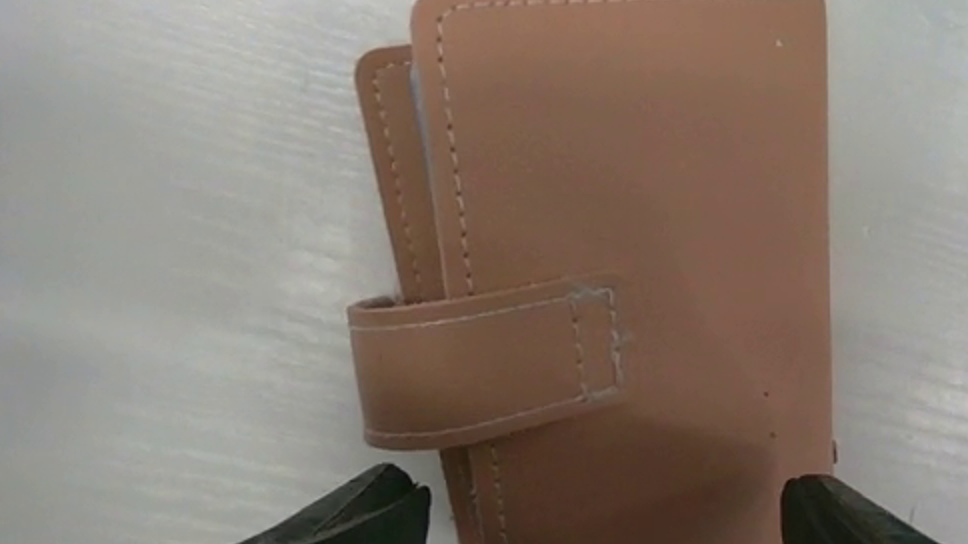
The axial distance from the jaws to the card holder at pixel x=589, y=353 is 0.007 m.
